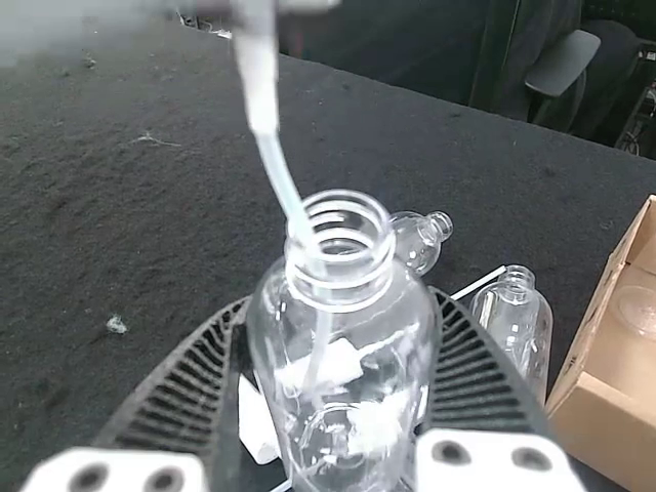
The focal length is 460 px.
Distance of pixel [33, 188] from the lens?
14.3 in or so.
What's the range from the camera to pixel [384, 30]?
Looks like 28.5 in.
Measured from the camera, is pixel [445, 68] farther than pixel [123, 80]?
yes
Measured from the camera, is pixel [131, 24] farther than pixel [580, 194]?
yes
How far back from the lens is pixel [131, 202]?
13.8 in from the camera.
